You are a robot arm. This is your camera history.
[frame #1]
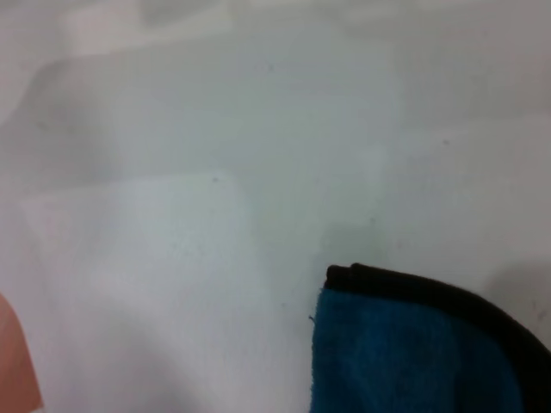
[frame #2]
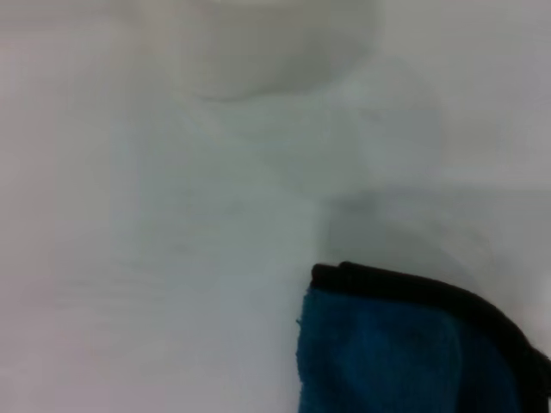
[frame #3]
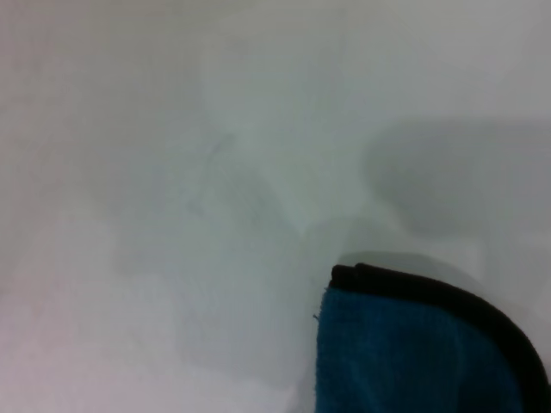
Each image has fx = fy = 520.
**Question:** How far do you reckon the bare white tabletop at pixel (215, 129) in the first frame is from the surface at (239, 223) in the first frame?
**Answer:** 0.05 m

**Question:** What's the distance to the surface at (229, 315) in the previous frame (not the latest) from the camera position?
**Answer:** 0.20 m

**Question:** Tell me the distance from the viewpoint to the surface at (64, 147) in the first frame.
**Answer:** 0.24 m

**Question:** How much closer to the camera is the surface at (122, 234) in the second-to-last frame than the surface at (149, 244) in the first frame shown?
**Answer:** 0.03 m

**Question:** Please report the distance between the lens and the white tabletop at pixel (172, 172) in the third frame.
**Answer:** 0.22 m

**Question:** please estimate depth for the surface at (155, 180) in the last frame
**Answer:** 0.22 m

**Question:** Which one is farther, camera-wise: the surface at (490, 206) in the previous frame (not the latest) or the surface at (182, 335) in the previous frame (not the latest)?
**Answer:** the surface at (490, 206) in the previous frame (not the latest)

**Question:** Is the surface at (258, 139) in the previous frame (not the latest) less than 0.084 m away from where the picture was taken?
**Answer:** no

